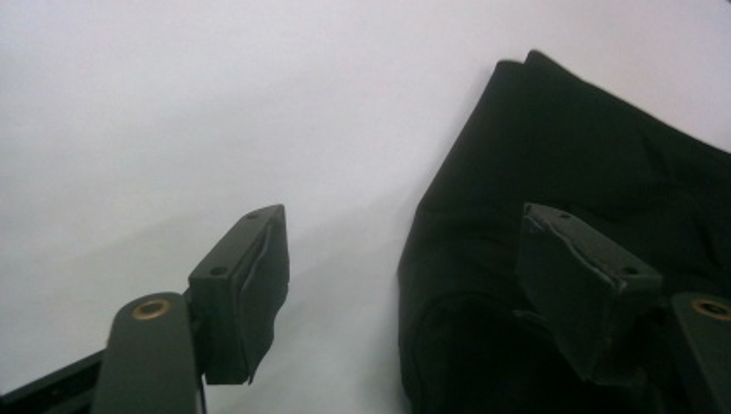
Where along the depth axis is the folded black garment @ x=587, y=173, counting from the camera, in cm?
about 20.4 cm
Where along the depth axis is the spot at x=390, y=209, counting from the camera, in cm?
about 15.7 cm
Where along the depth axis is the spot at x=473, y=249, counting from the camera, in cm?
about 15.5 cm
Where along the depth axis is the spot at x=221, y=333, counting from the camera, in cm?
about 6.8 cm
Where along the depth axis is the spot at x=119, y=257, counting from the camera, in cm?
about 12.2 cm
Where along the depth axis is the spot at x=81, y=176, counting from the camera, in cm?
about 13.0 cm
